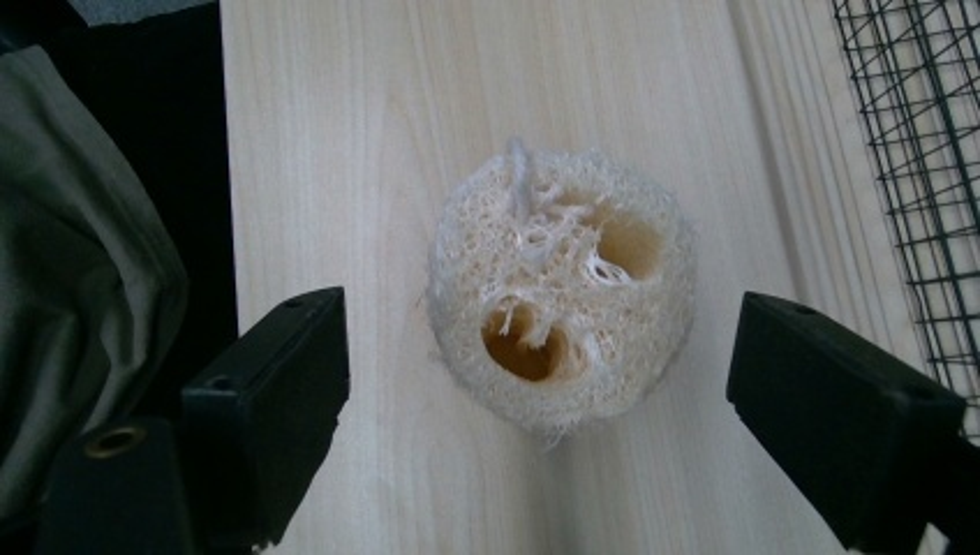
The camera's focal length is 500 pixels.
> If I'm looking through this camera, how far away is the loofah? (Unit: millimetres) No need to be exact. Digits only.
107
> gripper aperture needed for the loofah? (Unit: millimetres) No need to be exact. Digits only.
57
